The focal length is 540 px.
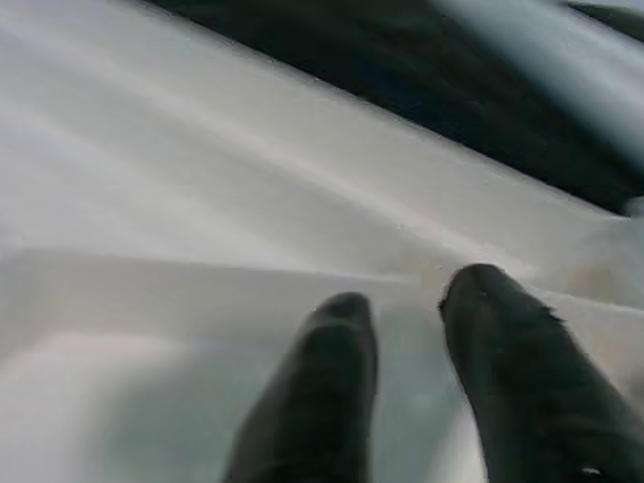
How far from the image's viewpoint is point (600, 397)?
6.1 cm

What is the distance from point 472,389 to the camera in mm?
75

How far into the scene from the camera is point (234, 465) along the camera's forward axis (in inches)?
2.45

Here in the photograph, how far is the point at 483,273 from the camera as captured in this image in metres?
0.093

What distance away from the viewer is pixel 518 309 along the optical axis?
0.079 meters

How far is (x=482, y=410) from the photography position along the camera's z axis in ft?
0.232

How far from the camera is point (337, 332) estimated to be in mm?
78

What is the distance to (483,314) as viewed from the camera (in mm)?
81

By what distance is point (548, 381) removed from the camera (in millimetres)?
63
